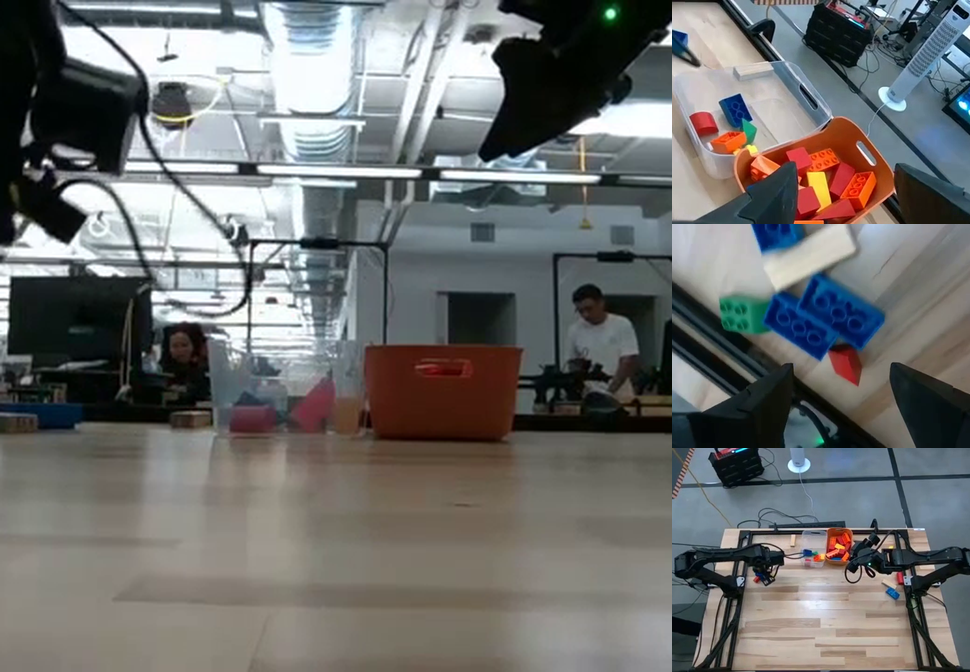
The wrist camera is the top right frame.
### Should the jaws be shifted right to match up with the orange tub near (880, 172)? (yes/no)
yes

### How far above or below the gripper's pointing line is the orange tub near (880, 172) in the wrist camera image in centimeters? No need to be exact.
13 centimetres down

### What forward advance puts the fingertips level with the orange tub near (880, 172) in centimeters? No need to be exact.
22 centimetres

